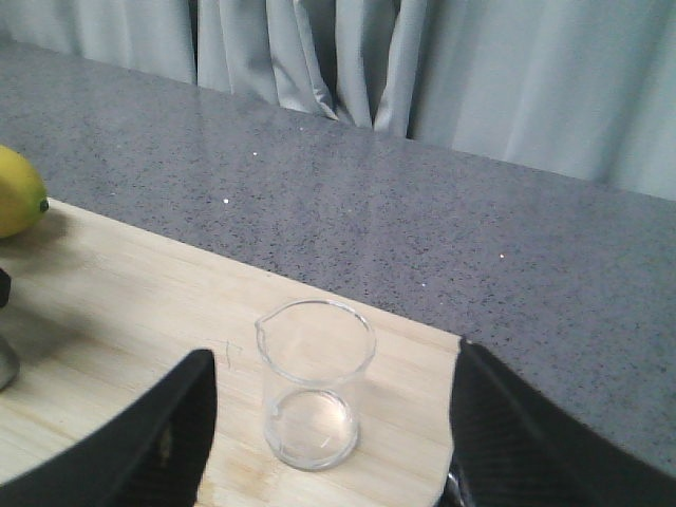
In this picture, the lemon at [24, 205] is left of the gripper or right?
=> left
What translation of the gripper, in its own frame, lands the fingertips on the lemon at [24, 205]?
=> left: 0.196 m, then down: 0.023 m, then forward: 0.219 m
